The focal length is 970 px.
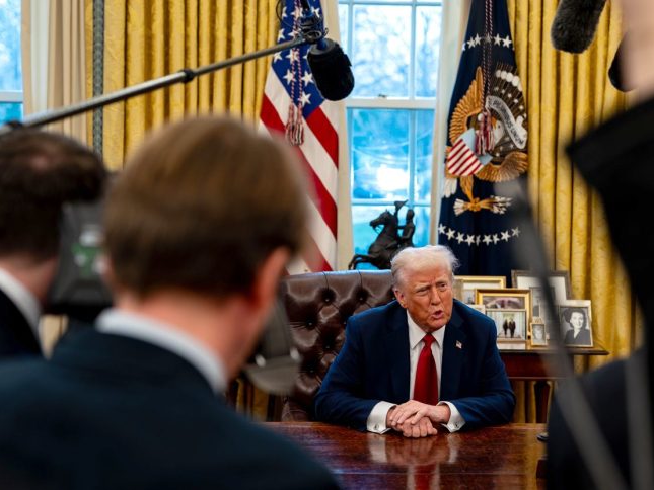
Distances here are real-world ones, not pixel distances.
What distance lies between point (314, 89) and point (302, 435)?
244 cm

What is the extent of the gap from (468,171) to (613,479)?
14.1 ft

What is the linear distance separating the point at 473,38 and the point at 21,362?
14.4ft

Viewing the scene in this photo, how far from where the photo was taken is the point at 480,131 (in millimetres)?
4985

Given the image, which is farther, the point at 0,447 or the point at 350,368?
the point at 350,368

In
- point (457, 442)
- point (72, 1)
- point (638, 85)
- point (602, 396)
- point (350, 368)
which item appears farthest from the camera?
point (72, 1)

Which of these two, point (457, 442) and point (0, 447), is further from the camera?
point (457, 442)

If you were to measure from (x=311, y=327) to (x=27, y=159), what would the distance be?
10.2 feet

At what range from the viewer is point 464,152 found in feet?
16.3

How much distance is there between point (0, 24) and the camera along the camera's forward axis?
5.28m

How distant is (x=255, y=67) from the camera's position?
5059mm

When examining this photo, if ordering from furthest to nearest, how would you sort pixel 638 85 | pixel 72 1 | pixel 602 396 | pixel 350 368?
pixel 72 1 > pixel 350 368 > pixel 602 396 > pixel 638 85

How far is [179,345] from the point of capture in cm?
84

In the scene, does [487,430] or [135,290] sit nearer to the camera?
[135,290]

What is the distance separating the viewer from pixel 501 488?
248 centimetres

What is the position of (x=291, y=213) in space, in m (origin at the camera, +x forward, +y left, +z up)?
(0.88, 0.03, 0.03)

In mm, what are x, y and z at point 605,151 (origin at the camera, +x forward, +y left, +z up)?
(653, -188, 63)

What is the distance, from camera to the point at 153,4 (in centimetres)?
501

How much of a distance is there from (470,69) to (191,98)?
1.45 metres

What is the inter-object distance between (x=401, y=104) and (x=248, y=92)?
901mm

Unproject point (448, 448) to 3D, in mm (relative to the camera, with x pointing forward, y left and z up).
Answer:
(2994, -375, -629)

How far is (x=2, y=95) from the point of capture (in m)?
5.24

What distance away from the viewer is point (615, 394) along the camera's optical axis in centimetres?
82
